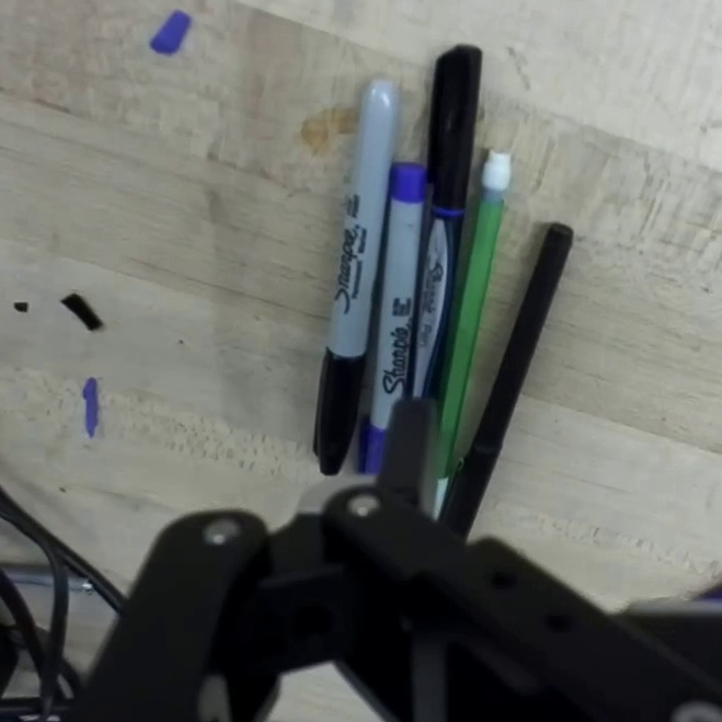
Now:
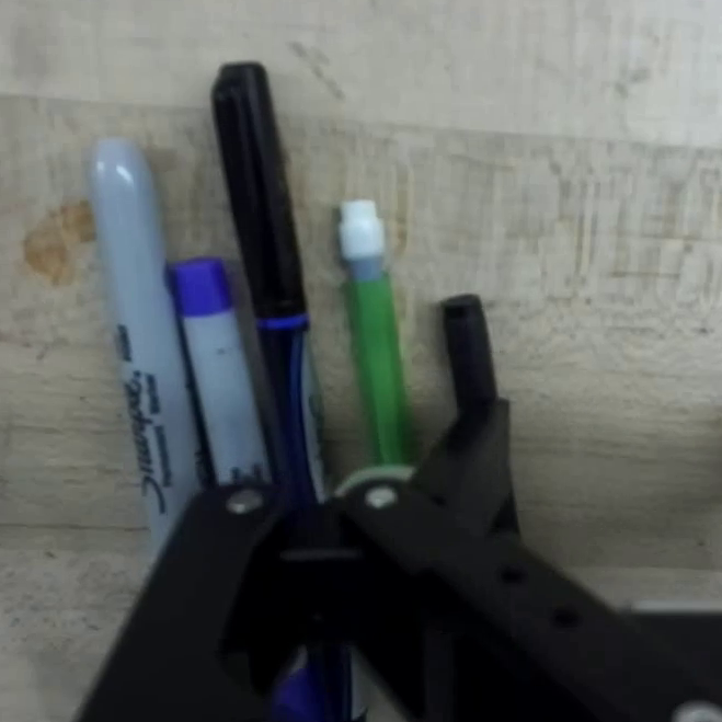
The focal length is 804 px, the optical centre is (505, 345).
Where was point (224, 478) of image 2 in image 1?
[387, 302]
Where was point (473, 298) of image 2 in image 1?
[570, 231]
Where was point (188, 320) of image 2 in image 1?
[395, 201]
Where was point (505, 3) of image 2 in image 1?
[648, 58]
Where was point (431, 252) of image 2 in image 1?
[553, 197]
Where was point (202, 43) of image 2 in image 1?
[452, 32]
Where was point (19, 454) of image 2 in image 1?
[257, 251]
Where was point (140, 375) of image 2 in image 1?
[359, 227]
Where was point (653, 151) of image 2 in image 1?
[711, 173]
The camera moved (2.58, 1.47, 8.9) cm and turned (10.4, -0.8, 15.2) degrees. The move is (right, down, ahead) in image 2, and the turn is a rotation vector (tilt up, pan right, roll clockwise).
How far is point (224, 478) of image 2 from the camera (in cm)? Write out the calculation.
Match in image 1: (387, 302)
Lens distortion: small
Without the rotation = (387, 302) rotated by (-10.4, 0.8, -15.2) degrees = (409, 478)
Shift in x = 409 - 224 = 185 px
Pixels from centre = 409 - 505 = -96 px
Depth = (focal length * move right - pixels from centre * move ahead) / shift = (804 * 2.58 - (-96) * 8.9) / 185 = (2074.32 - (-854.4)) / 185 = 2928.72 / 185 = 15.8 cm
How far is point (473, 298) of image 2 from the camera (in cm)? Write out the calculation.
Match in image 1: (570, 231)
Lens distortion: small
Without the rotation = (570, 231) rotated by (-10.4, 0.8, -15.2) degrees = (568, 362)
Shift in x = 568 - 473 = 95 px
Pixels from centre = 568 - 505 = 63 px
Depth = (focal length * move right - pixels from centre * move ahead) / shift = (804 * 2.58 - 63 * 8.9) / 95 = (2074.32 - 560.7) / 95 = 1513.62 / 95 = 15.9 cm
